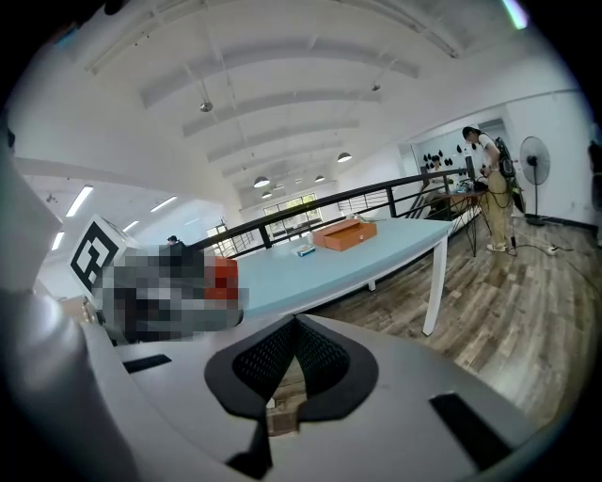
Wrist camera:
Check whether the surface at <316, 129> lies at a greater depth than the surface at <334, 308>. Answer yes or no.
yes
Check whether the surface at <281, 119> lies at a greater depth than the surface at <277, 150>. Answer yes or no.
no
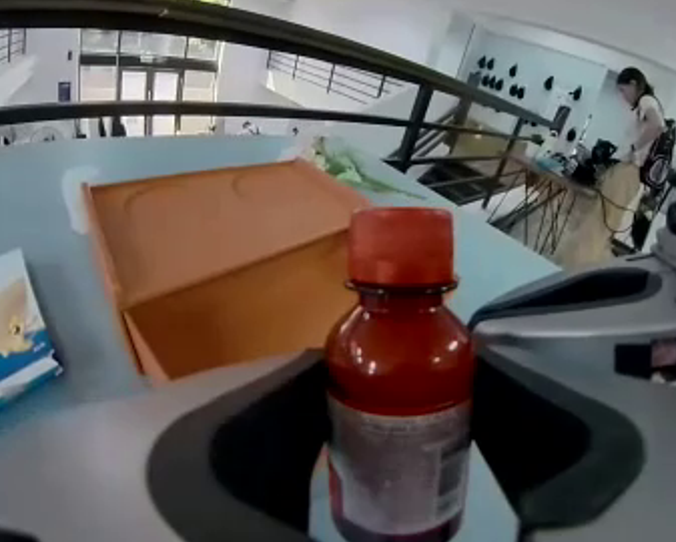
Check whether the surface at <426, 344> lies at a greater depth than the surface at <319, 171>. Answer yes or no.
no
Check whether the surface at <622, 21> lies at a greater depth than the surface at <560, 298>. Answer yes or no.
yes
